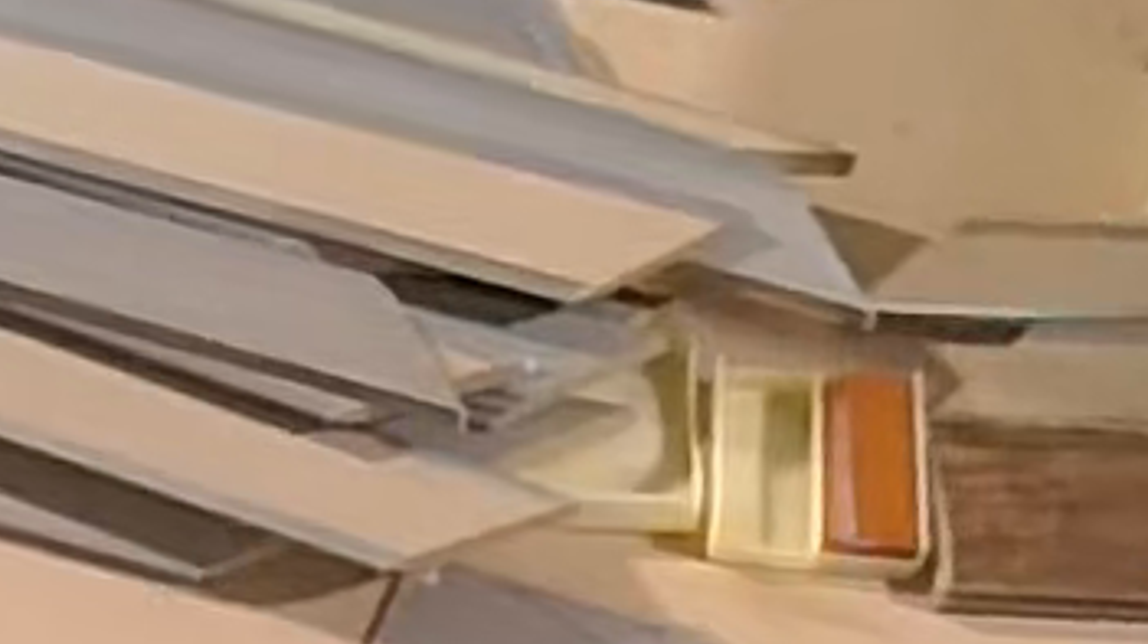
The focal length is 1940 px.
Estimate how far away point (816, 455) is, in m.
0.615
